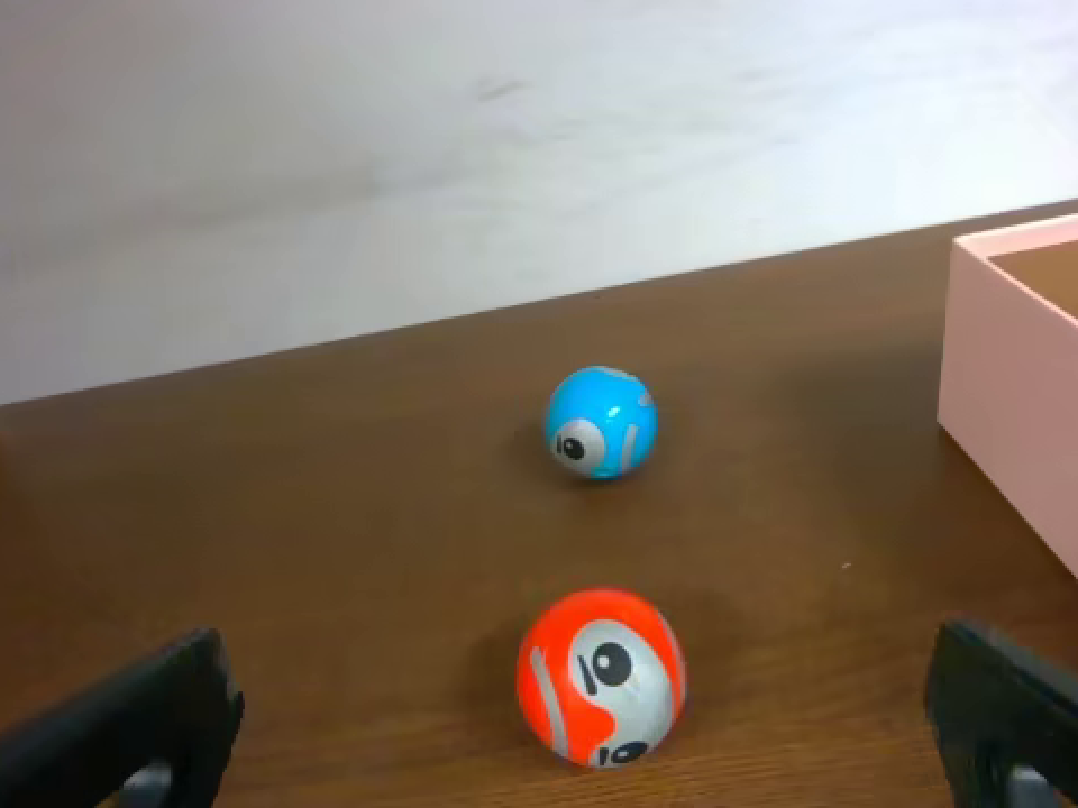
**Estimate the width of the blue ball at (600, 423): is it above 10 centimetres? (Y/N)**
N

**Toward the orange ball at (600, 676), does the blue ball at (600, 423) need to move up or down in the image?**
down

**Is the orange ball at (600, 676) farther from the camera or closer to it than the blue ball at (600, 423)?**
closer

